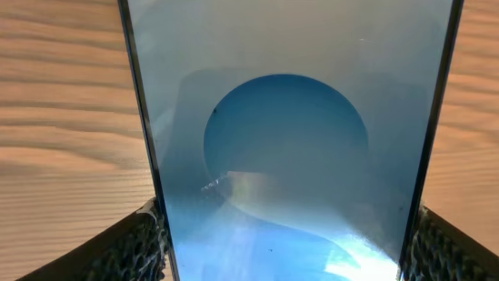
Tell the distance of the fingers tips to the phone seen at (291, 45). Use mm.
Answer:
That's about 57 mm.
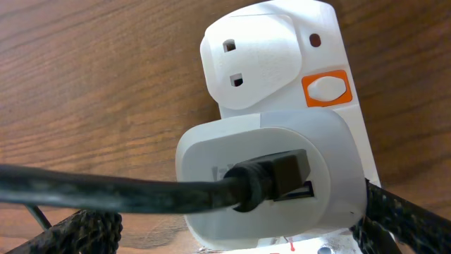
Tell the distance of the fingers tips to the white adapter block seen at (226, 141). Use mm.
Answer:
That's about 32 mm.
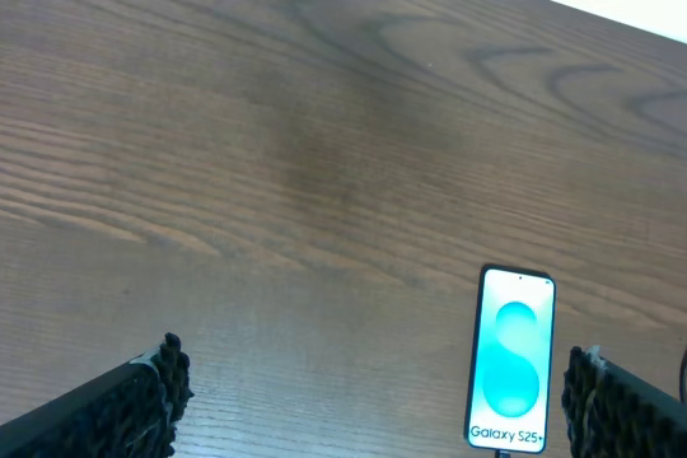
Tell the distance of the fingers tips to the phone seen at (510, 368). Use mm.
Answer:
That's about 319 mm.
